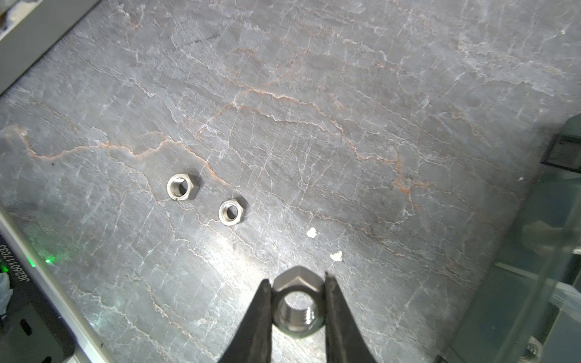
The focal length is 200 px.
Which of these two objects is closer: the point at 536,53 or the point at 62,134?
the point at 536,53

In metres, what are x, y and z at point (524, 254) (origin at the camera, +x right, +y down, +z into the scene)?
(0.175, 0.056, 0.156)

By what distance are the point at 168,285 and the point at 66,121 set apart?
0.198 meters

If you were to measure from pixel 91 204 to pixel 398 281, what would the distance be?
0.995ft

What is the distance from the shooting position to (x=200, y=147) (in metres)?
0.206

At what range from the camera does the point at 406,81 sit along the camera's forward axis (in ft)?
0.657

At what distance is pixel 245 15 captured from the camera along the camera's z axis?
0.220 metres

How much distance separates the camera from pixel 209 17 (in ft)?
0.730

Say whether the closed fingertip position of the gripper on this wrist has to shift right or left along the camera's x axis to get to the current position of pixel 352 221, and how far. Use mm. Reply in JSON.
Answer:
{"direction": "right", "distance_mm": 53}

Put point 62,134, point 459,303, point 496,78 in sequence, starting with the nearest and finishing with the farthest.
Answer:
point 459,303, point 496,78, point 62,134

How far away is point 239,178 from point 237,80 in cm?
9.6

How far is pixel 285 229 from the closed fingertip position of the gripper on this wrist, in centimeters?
9.7

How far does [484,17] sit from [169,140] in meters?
0.337

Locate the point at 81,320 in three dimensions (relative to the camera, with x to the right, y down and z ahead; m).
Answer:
(-0.201, 0.127, 0.193)

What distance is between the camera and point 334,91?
0.668ft

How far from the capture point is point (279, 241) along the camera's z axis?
0.190 meters

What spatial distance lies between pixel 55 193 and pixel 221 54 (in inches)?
8.55

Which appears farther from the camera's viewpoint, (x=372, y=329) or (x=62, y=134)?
(x=62, y=134)

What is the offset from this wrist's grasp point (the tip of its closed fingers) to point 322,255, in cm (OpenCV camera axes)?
(2.5, 1.7, 9.1)

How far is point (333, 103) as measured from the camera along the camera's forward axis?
20.2 cm

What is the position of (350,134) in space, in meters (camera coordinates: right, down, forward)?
(0.054, -0.037, 0.198)

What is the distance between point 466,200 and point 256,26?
260 mm

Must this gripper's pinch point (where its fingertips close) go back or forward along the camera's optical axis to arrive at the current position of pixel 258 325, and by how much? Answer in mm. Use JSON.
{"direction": "back", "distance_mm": 20}

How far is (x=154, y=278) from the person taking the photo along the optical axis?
0.194 metres

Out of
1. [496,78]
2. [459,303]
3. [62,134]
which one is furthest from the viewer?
[62,134]

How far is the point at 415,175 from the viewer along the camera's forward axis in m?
0.189

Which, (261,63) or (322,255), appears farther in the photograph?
(261,63)
